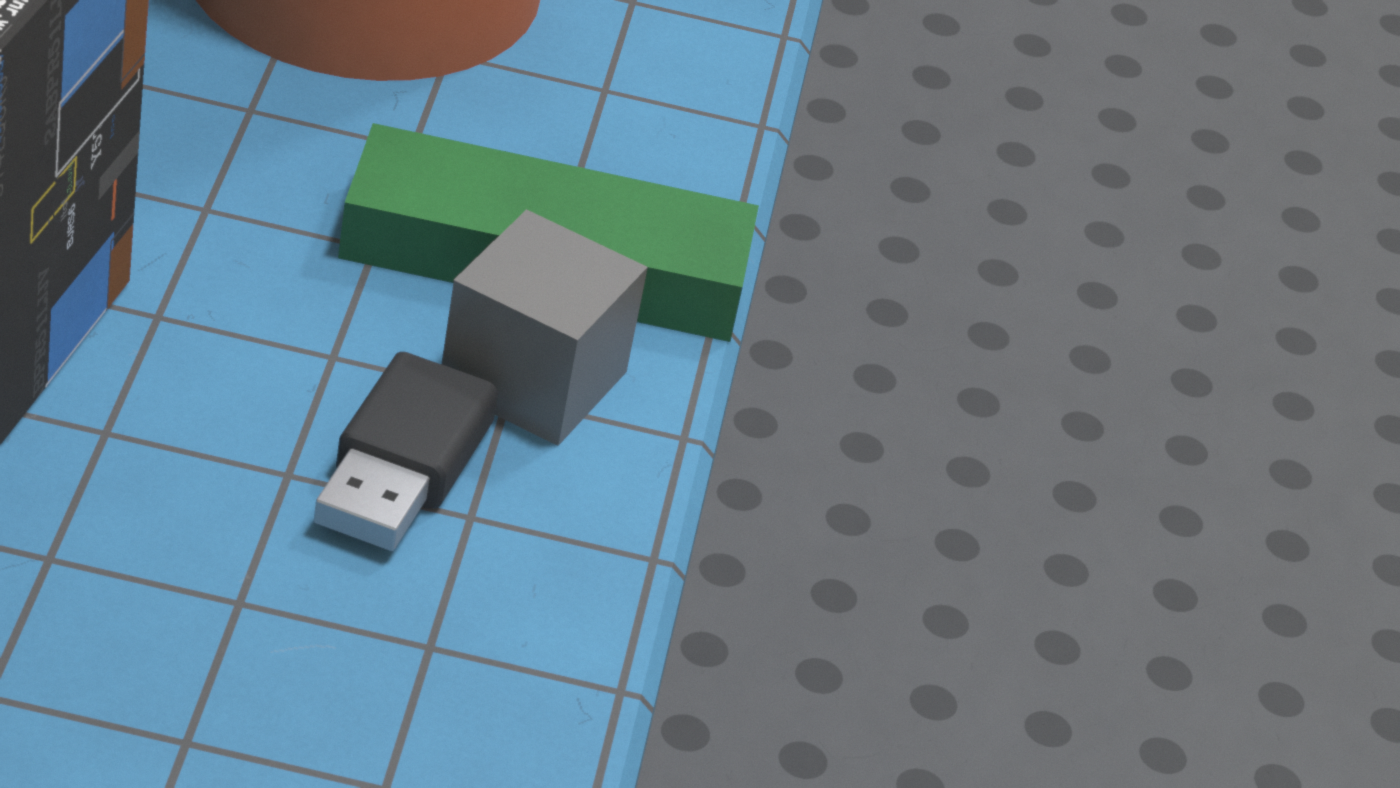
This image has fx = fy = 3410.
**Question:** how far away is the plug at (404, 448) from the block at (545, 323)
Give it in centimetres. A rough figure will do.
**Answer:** About 3 centimetres.

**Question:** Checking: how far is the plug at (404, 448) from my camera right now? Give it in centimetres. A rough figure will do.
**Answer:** Roughly 47 centimetres from the viewpoint.

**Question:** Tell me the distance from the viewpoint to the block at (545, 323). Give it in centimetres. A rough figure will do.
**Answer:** Around 48 centimetres.

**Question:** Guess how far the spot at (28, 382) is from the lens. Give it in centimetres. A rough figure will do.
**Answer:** Close to 47 centimetres.

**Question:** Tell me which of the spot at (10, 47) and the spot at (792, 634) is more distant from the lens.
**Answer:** The spot at (792, 634), I'd say.

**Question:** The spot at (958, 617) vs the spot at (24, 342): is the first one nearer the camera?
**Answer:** no

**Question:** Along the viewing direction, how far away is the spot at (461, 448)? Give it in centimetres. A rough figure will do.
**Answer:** Roughly 48 centimetres from the viewpoint.

